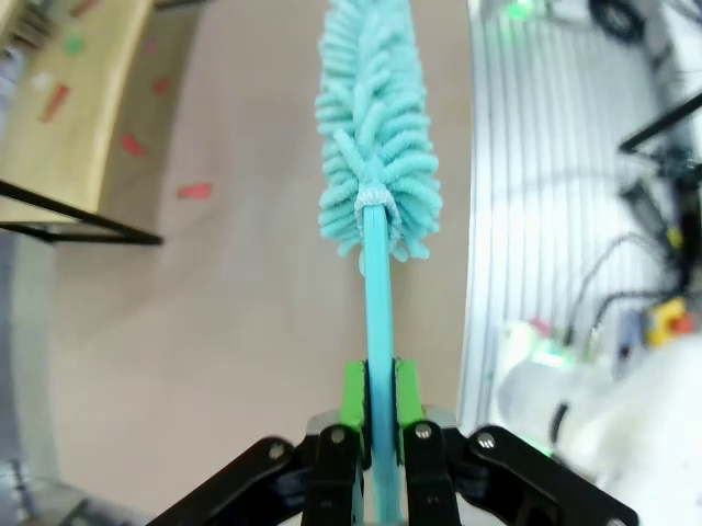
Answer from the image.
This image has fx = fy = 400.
Prompt: 80 centimetres: is the spot at pixel x=633, y=309 farther than that from the camera?
Response: No.

Prompt: Does the spot at pixel x=477, y=252 fall at a range of less than 100 centimetres from the camera?
Response: Yes.

Prompt: Give the 3D distance separating the spot at pixel x=477, y=252 and the spot at pixel x=641, y=287. Round it.
Response: About 34 centimetres.

Prompt: From the camera, how far is the spot at pixel x=79, y=193? Round it.
Response: About 33 centimetres.

Prompt: What distance separates the spot at pixel x=168, y=68 from the camera? Round it.
Response: About 50 centimetres.

